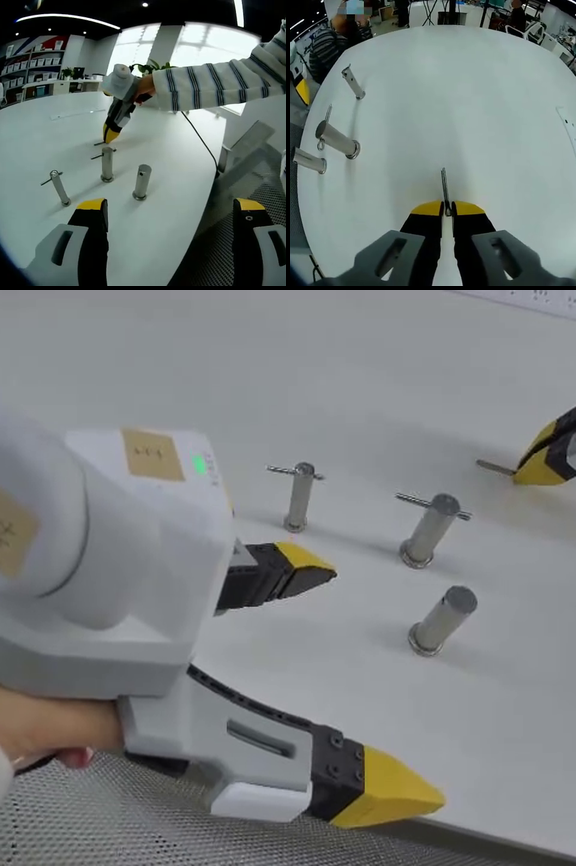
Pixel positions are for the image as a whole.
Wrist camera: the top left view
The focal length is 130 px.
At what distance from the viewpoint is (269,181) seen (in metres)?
0.13

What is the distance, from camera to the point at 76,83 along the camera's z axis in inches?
126.54

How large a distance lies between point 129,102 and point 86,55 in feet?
19.33

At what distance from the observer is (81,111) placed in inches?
21.65

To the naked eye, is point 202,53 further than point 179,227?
Yes

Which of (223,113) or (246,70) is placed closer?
(246,70)

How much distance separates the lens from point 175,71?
0.23m

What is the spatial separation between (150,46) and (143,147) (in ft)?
11.12

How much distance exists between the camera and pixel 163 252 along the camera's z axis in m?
0.12

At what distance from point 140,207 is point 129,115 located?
7.80 inches

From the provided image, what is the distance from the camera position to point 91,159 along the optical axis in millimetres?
273

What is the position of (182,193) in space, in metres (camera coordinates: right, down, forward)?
(0.075, 0.103, 0.230)

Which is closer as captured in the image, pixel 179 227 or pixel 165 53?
pixel 179 227

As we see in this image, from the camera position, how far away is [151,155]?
1.106 feet

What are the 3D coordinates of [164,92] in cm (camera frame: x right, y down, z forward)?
(4.1, -10.5, 24.5)

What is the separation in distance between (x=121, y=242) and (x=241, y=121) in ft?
8.09

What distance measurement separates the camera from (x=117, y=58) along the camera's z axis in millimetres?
3396
